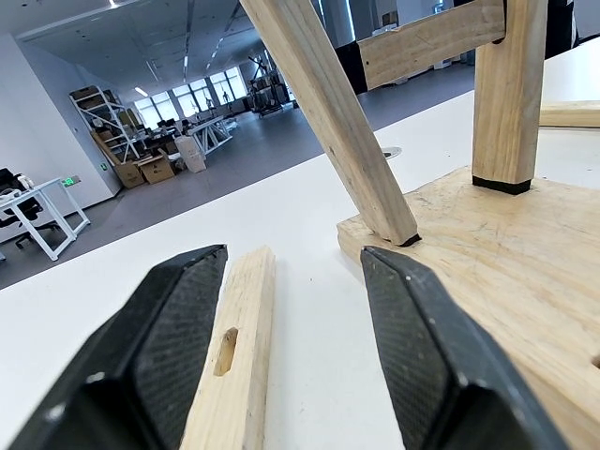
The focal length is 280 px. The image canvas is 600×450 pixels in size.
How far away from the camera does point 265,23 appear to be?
138mm

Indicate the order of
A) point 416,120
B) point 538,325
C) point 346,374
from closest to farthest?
point 538,325 < point 346,374 < point 416,120

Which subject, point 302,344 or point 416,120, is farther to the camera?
point 416,120

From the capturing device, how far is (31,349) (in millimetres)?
274

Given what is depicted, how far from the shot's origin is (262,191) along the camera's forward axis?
0.458m

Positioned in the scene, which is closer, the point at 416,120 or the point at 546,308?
the point at 546,308

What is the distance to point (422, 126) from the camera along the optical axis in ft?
1.606

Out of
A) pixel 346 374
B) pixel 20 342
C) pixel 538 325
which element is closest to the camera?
pixel 538 325

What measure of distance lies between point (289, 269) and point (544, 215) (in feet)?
0.596

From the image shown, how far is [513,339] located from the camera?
0.370ft

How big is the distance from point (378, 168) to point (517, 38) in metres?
0.114

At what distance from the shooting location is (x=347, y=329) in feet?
0.588

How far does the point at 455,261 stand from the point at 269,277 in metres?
0.131

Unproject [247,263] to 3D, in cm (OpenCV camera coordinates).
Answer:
(-4.4, 2.0, 23.8)

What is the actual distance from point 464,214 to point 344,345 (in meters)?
0.120

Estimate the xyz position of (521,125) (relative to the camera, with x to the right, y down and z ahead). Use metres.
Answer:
(0.139, -0.072, 0.178)

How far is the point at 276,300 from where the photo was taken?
8.81 inches

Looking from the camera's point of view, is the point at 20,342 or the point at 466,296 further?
the point at 20,342

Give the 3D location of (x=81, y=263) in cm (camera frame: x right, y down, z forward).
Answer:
(-32.9, 3.5, 42.7)

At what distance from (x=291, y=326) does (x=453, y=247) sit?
115 millimetres

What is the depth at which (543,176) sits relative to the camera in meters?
0.254

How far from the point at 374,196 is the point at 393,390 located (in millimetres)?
116

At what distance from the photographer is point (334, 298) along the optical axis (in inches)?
8.09
